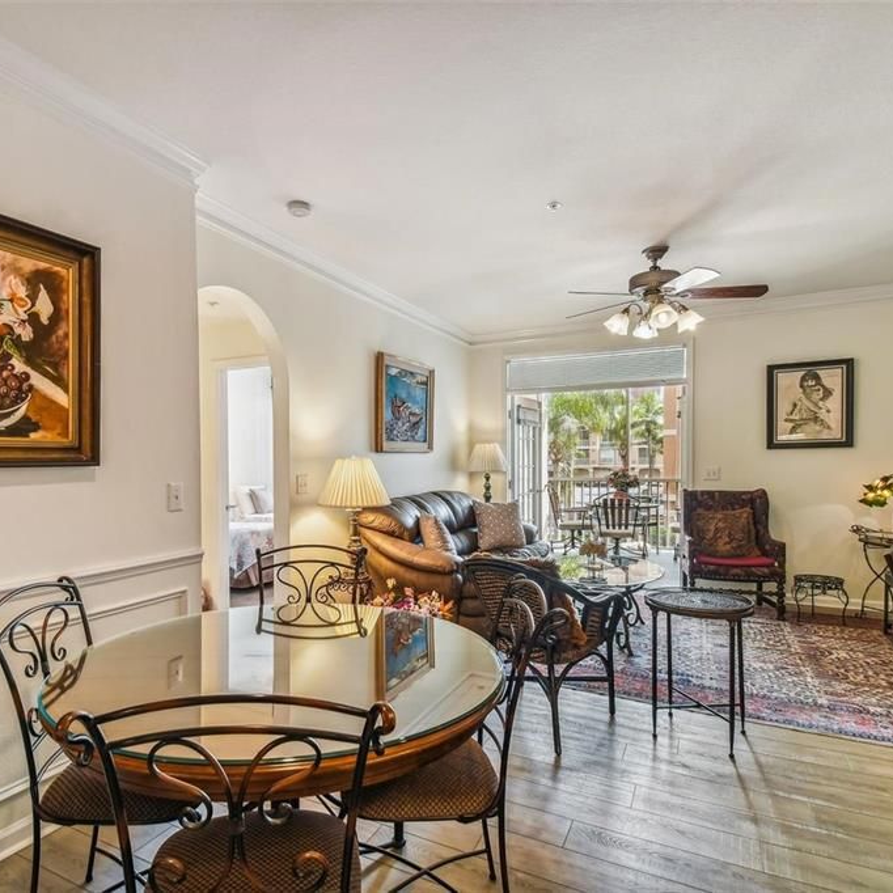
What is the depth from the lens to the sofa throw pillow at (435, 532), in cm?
426.6
